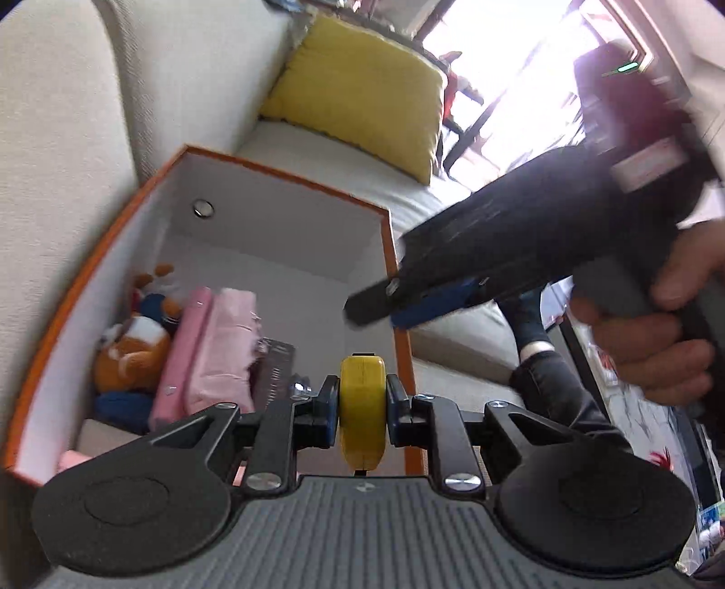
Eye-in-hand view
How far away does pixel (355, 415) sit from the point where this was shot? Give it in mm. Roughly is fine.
117 mm
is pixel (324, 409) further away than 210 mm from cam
nope
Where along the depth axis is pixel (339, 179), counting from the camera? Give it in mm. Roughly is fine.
543 mm
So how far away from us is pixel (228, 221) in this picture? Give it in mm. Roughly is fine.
311 mm
